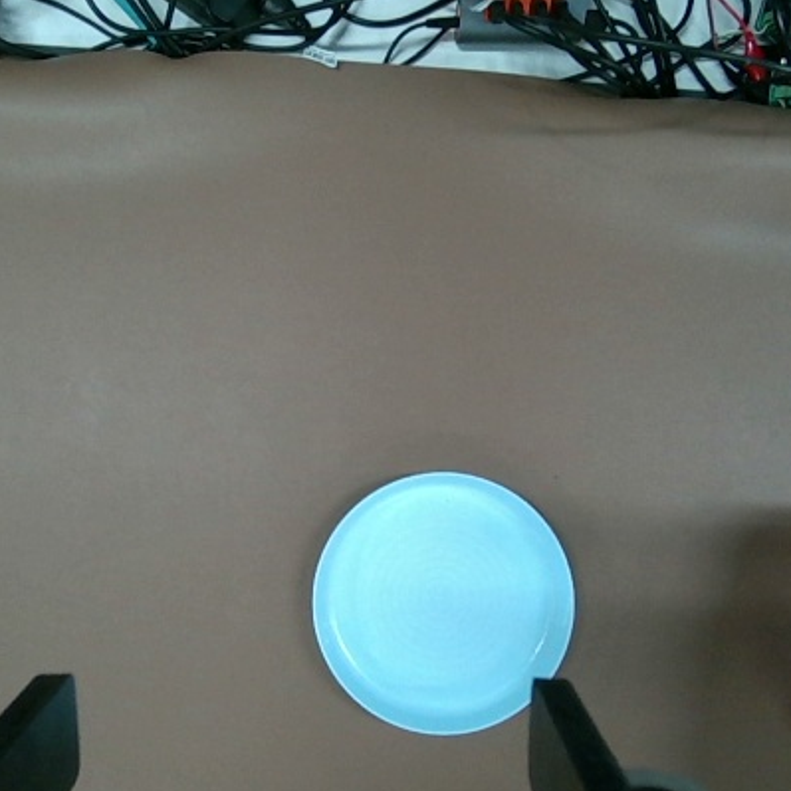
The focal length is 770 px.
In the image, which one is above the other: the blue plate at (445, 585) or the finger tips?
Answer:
the blue plate at (445, 585)
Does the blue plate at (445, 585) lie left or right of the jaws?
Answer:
right
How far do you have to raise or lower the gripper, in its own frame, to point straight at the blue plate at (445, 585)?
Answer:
down: 0.085 m
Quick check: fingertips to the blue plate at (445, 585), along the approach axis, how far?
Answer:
~0.390 m
